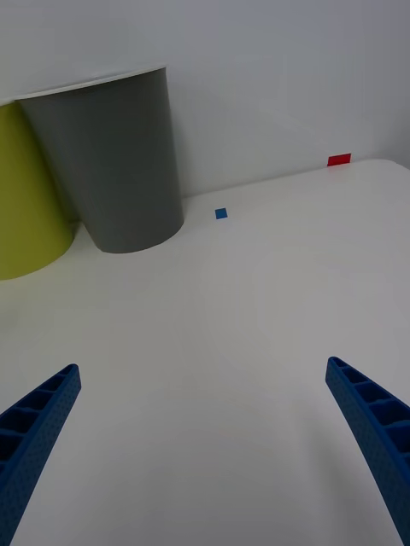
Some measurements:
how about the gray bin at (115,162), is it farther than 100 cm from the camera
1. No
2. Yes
1
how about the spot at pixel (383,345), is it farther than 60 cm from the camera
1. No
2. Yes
1
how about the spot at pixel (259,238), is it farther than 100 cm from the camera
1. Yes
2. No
2
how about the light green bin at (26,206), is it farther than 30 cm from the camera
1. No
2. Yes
2
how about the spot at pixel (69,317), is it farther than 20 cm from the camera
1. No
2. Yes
2
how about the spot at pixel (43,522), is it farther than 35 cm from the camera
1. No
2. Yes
1
